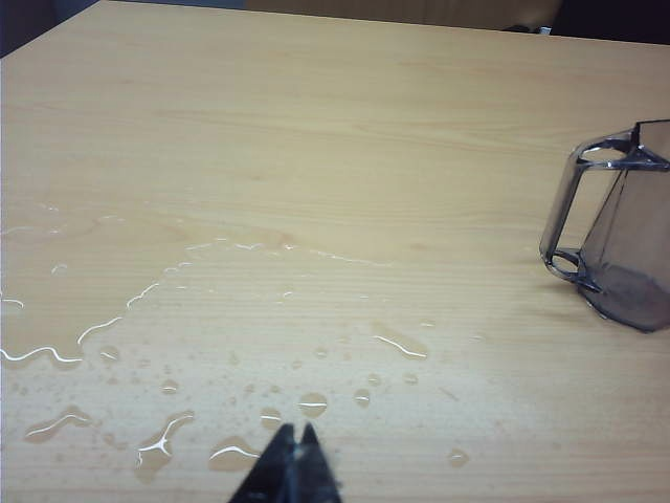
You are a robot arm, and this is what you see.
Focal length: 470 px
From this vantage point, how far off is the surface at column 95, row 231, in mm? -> 324 mm.
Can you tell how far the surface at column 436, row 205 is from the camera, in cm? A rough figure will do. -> 38 cm.
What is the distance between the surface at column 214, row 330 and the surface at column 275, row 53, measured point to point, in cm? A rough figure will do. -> 49 cm.
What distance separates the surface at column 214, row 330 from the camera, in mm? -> 263 mm.
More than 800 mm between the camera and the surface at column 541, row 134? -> No.
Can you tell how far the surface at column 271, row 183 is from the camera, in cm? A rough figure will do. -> 39 cm.
